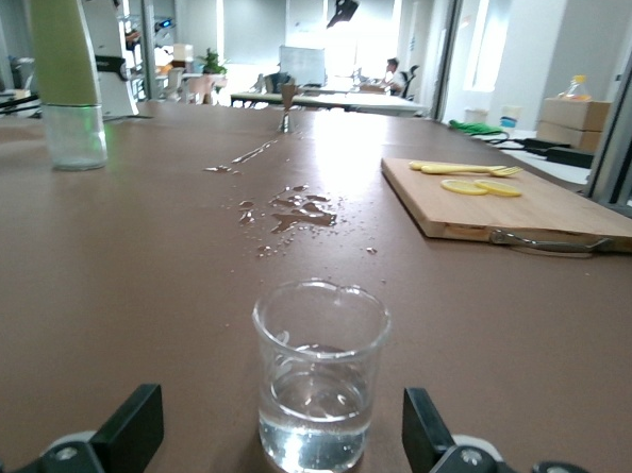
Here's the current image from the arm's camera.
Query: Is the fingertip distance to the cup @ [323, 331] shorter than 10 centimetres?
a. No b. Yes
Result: b.
